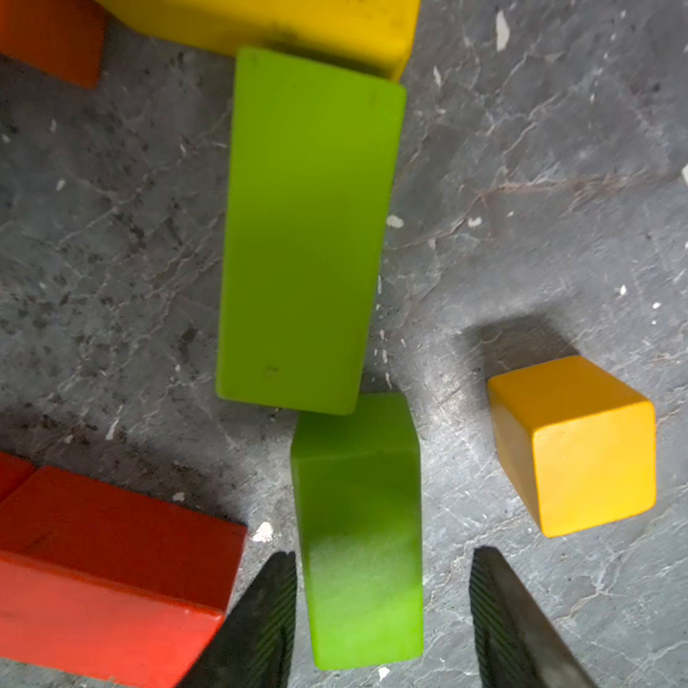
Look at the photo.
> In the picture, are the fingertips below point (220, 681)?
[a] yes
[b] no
[b] no
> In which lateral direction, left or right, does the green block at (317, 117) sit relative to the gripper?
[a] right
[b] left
[b] left
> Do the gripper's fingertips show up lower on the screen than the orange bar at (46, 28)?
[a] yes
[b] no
[a] yes
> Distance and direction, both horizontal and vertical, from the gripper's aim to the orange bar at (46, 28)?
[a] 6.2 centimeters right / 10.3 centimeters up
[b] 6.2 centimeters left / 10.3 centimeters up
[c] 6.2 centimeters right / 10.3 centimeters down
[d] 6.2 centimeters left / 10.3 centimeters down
[b] 6.2 centimeters left / 10.3 centimeters up
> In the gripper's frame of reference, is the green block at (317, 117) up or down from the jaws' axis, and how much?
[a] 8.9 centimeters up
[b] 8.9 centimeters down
[a] 8.9 centimeters up
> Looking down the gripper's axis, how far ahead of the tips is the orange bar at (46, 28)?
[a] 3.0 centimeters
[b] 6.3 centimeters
[a] 3.0 centimeters
